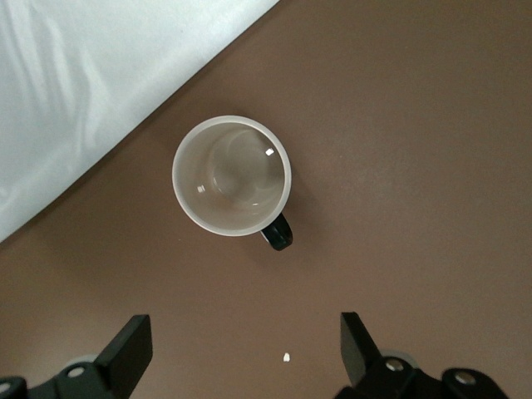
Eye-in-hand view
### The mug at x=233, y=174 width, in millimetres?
Around 96 millimetres across.

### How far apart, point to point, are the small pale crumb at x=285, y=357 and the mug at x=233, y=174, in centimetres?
It's about 21.5 centimetres.

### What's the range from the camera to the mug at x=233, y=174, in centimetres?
33.9 centimetres from the camera.

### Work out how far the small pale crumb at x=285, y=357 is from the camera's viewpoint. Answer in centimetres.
I'd estimate 36.5 centimetres.

